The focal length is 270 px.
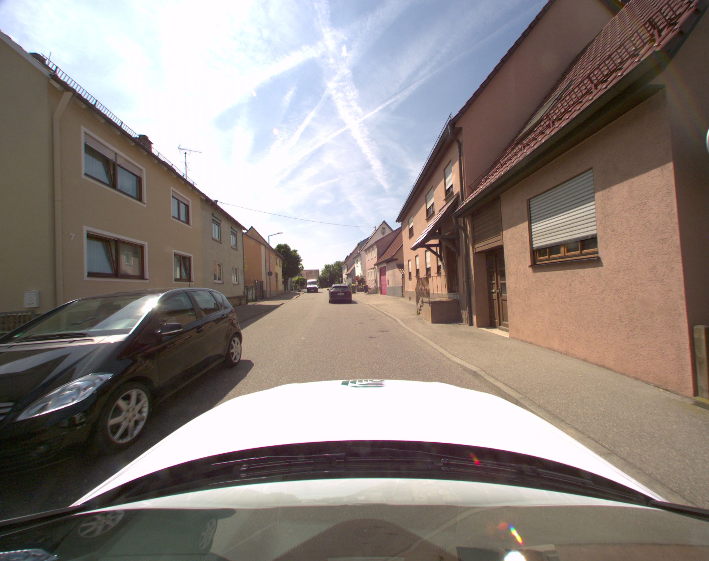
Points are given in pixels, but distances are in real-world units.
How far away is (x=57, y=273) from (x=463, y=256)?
10.9 metres

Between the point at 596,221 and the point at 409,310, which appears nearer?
the point at 596,221

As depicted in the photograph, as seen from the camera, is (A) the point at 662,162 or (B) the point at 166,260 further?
(B) the point at 166,260

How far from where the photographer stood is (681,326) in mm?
2892

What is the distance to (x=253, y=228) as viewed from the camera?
1498 inches

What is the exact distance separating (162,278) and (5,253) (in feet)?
15.5

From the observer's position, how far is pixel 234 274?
2023 cm

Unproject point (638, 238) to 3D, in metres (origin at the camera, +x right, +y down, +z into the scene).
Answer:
(3.45, -0.49, 3.28)

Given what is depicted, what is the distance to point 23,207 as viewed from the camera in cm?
644

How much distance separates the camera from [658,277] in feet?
10.1

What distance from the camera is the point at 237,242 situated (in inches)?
841

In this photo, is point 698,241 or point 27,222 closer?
point 698,241

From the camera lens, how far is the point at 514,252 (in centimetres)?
583

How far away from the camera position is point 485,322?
7.84 metres

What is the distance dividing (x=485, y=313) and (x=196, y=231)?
14413mm

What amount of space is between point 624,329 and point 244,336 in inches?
251

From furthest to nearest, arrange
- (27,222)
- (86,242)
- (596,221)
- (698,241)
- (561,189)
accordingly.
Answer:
(86,242), (27,222), (561,189), (596,221), (698,241)

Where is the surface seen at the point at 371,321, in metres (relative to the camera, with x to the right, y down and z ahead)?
(0.47, 1.58, 10.08)

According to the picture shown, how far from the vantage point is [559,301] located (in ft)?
15.1

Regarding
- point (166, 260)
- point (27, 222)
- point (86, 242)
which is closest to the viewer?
point (27, 222)

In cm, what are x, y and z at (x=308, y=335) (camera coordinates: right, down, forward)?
(-143, 158, 751)

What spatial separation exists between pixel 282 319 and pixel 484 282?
329 inches

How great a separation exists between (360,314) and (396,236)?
20.1m
